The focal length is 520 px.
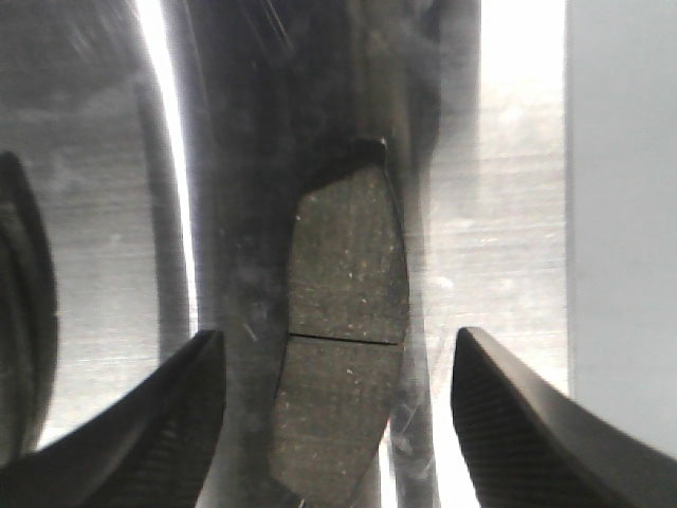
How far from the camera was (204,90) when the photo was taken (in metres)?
0.148

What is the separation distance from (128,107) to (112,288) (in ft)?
0.178

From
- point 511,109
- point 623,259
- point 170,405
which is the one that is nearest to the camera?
point 170,405

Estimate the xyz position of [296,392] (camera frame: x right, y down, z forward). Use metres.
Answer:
(-0.012, 0.045, 0.152)

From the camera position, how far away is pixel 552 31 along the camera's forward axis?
0.462 ft

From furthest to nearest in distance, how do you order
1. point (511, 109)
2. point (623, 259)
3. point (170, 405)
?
point (623, 259) > point (511, 109) > point (170, 405)

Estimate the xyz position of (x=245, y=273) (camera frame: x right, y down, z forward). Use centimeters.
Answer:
(-2.8, 1.1, 15.7)

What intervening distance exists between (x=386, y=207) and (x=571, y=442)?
8.2 cm

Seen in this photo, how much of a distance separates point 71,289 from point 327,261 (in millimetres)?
80

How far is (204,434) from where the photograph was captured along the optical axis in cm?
10.0

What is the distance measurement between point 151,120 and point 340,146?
0.180ft

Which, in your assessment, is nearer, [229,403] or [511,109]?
[511,109]

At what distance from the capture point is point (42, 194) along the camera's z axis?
155 millimetres

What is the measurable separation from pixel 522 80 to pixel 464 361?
0.079 metres

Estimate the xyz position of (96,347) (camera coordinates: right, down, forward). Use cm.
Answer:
(-7.4, 3.4, 16.2)

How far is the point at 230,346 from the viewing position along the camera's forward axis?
0.530 ft

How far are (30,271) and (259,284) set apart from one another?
6.6cm

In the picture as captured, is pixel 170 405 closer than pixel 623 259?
Yes

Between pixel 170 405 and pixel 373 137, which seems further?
pixel 373 137

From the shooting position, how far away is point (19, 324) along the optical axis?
15.1 centimetres

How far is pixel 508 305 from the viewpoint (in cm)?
15.2

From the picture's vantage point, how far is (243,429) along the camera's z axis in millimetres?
165

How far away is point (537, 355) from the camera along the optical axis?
155mm
